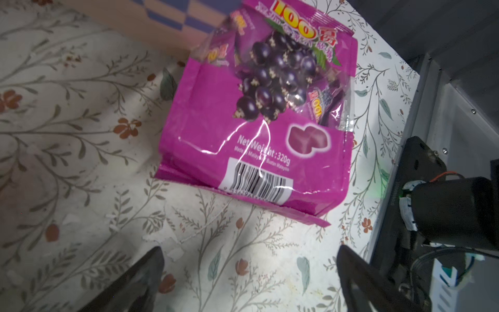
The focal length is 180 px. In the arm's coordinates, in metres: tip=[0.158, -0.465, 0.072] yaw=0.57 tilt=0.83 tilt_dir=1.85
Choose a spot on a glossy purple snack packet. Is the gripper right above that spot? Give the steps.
Glossy purple snack packet: pixel (257, 129)
Going straight down, the gripper lands at: (228, 243)
Offset right in the picture ≈ 0.004 m
Offset up in the picture ≈ 0.067 m
Picture right, in the arm's axes = (cos(yaw), sin(yaw)) = (cos(0.57), sin(0.57)) = (0.842, 0.540)
Picture up, in the arm's axes = (-sin(yaw), cos(yaw)) = (-0.540, 0.842)
Move = offset right · picture right + offset up · picture up = 0.004 · (0.842, 0.540) + 0.067 · (-0.540, 0.842) = (-0.033, 0.059) m
New position = tip + move = (0.158, -0.465) + (-0.033, 0.059) = (0.125, -0.406) m
Length of the move = √((-0.033)² + 0.059²) = 0.068 m
Lined up (within 0.02 m)? 0.068 ≥ 0.02, so no
